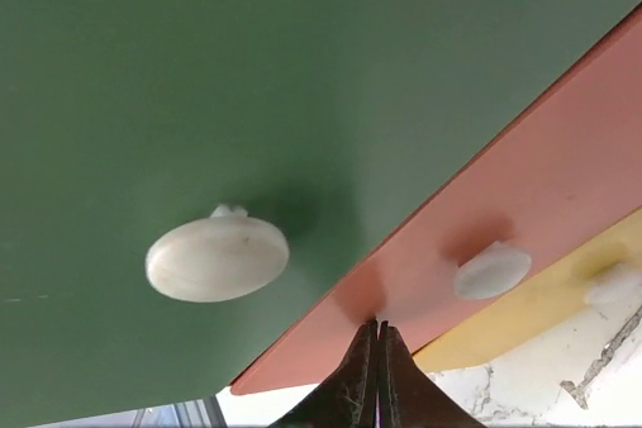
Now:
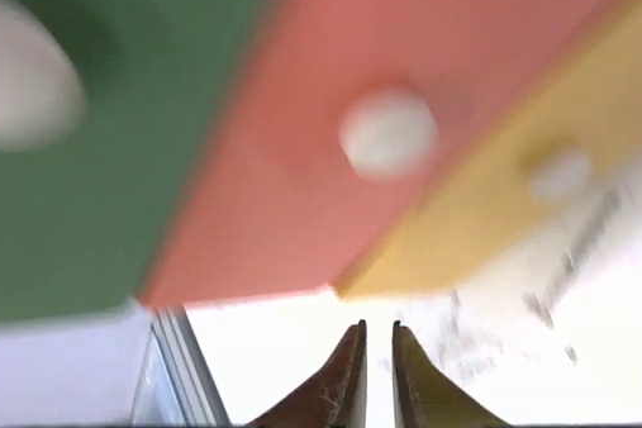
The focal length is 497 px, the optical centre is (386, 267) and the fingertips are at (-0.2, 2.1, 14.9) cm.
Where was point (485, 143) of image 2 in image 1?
[556, 261]
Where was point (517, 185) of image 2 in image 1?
[570, 288]
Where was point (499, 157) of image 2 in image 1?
[562, 267]
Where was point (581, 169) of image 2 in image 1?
[632, 280]
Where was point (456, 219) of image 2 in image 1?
[510, 313]
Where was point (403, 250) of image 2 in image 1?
[455, 334]
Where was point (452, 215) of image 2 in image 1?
[507, 310]
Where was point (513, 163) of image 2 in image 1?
[572, 272]
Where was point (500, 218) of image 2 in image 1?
[550, 314]
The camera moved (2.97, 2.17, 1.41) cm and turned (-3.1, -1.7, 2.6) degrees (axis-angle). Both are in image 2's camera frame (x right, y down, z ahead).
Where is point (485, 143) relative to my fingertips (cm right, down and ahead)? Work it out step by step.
Match in image 1: (556, 261)
Lens distortion: small
With the camera's turn undone = (556, 261) rotated by (3.1, 1.7, -2.6) degrees = (572, 226)
Disparity in x = 572 - 485 = 87 px
Pixels from centre = 572 - 386 = 186 px
Depth = (focal length · move right - pixels from centre · move ahead) / disparity = (497 · 2.97 - 186 · 1.41) / 87 = (1476.09 - 262.26) / 87 = 1213.83 / 87 = 14.0 cm
Right of the camera = (x - centre x) · depth / focal length = (485 - 386) · 14.0 / 497 = 2.8 cm
Down from the camera = (y - centre y) · depth / focal length = (143 - 267) · 14.0 / 497 = -3.5 cm
Offset = (right, down, depth) - fingertips = (2.8, -3.5, 14.0) - (-0.2, 2.1, 14.9) = (3.0, -5.6, -0.9) cm
If I closed now, would that point be between the fingertips? no
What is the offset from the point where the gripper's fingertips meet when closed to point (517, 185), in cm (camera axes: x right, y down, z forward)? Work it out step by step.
Match in image 1: (570, 288)
Lens distortion: small
With the camera's turn undone = (570, 288) rotated by (3.1, 1.7, -2.6) degrees = (587, 252)
Disparity in x = 587 - 517 = 70 px
Pixels from centre = 587 - 386 = 201 px
Depth = (focal length · move right - pixels from centre · move ahead) / disparity = (497 · 2.97 - 201 · 1.41) / 70 = (1476.09 - 283.41) / 70 = 1192.68 / 70 = 17.0 cm
Right of the camera = (x - centre x) · depth / focal length = (517 - 386) · 17.0 / 497 = 4.5 cm
Down from the camera = (y - centre y) · depth / focal length = (185 - 267) · 17.0 / 497 = -2.8 cm
Offset = (right, down, depth) - fingertips = (4.5, -2.8, 17.0) - (-0.2, 2.1, 14.9) = (4.7, -4.9, 2.1) cm
If I closed now, would that point be between the fingertips? no
